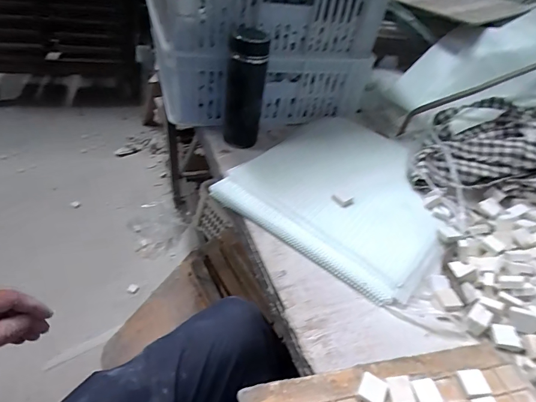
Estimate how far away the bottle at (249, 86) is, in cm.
65.9
